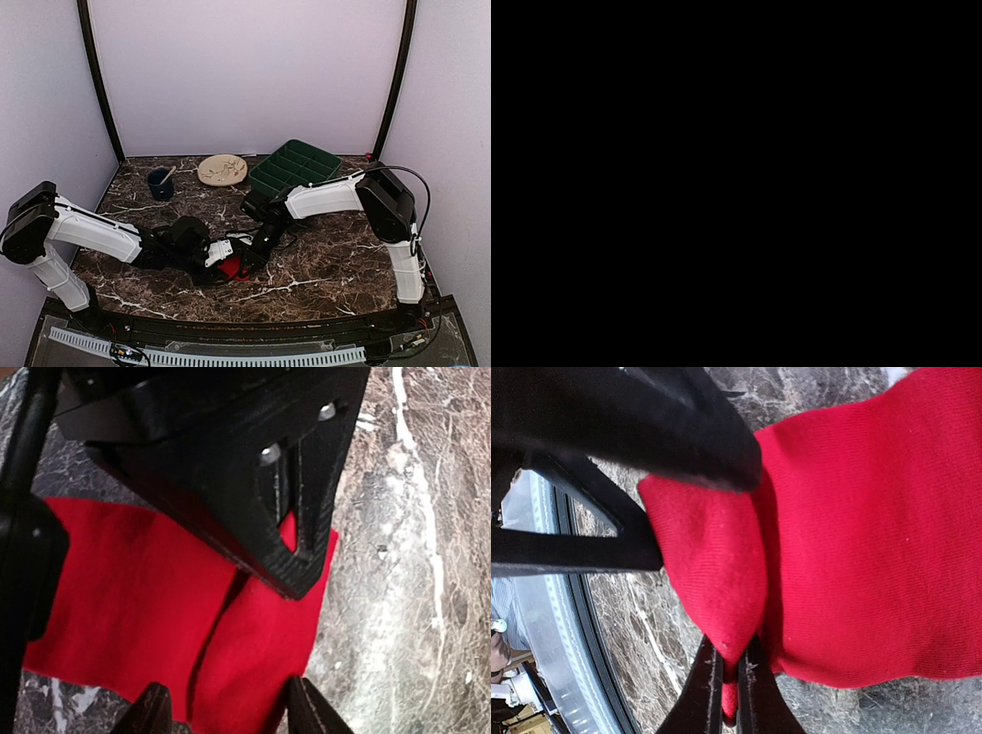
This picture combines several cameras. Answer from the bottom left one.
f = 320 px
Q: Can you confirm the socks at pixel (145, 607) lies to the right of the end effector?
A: No
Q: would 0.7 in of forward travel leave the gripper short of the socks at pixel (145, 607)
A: Yes
